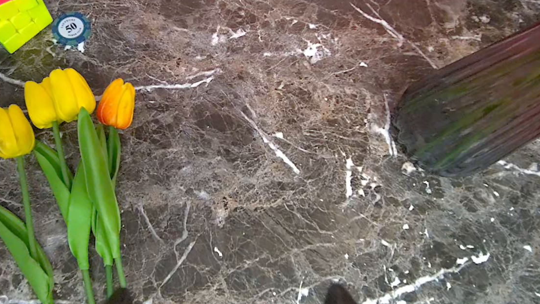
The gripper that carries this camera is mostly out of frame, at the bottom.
In the eye-in-hand camera, the up/down gap between the gripper's aim and the colour cube is 34 mm up.
To be in line with the colour cube, the fingertips should slide 206 mm to the left.
The long green stem at (x=22, y=173) lies ahead of the gripper tips, along the gripper axis, by 178 mm.
With the gripper as reference, the long green stem at (x=22, y=173) sits to the left.
Measured along the approach axis, the fingertips are short of the colour cube by 253 mm.
